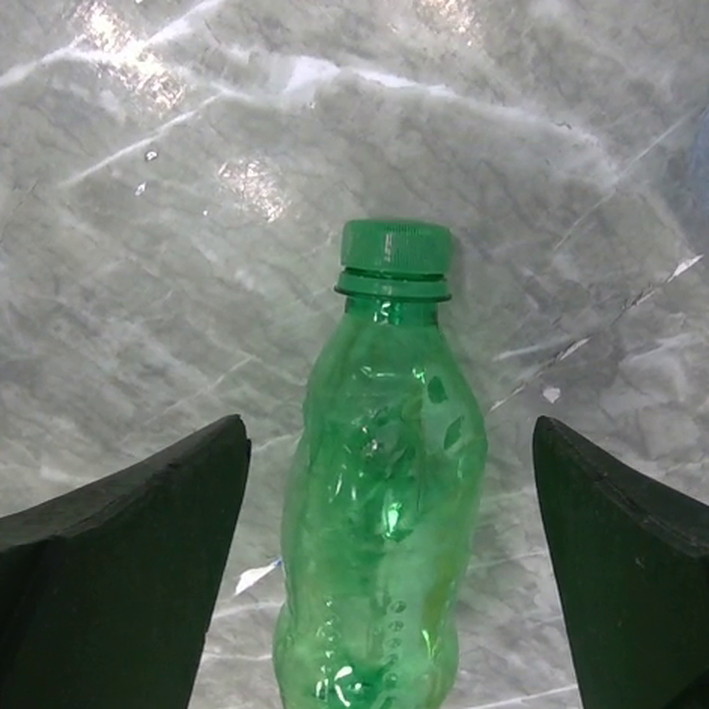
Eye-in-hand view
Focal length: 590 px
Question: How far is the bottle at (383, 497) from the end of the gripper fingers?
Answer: The bottle at (383, 497) lies roughly 0.02 m from the fingertips.

